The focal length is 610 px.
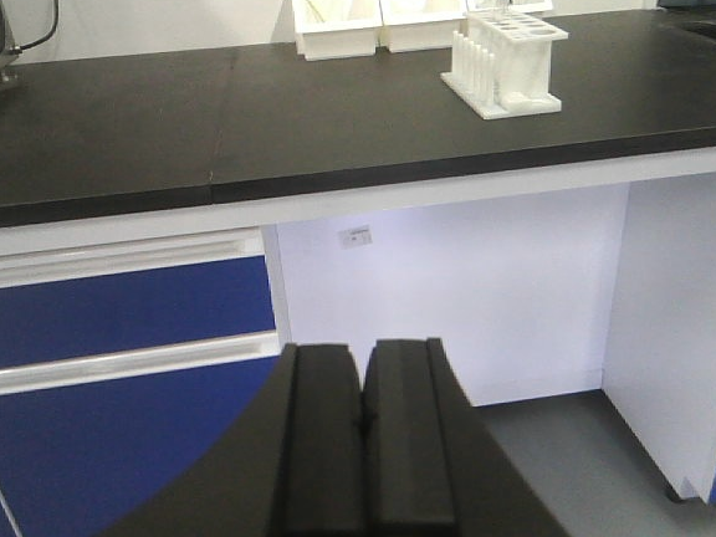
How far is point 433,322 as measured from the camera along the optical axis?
123.9cm

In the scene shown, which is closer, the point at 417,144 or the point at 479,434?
the point at 479,434

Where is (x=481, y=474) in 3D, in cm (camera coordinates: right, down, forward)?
(1.6, 2.7, 8.1)

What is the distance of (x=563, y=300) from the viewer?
4.117 ft

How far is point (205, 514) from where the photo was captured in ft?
0.232

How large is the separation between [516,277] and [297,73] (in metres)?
0.581

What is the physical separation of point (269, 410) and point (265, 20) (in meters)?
1.289

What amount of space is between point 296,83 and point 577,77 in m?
0.432

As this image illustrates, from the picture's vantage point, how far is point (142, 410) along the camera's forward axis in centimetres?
77.9

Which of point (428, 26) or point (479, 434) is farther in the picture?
point (428, 26)

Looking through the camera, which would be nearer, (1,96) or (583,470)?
(1,96)

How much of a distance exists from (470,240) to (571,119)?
0.439 m

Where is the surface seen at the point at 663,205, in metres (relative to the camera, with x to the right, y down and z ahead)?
(0.522, -0.108, 1.035)

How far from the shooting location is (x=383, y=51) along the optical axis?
1113 mm

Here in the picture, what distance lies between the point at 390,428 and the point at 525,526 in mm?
26

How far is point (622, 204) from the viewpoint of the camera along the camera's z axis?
115.4cm

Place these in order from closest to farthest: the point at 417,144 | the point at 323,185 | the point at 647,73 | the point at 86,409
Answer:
the point at 323,185
the point at 417,144
the point at 86,409
the point at 647,73

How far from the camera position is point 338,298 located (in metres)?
1.183

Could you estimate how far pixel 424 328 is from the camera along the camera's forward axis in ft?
4.094

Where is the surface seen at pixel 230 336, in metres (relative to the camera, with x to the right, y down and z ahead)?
(-0.156, 0.083, 0.751)

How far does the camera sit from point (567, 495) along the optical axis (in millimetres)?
1167

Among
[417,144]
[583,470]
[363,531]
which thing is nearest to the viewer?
[363,531]

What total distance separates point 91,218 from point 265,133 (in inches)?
9.28
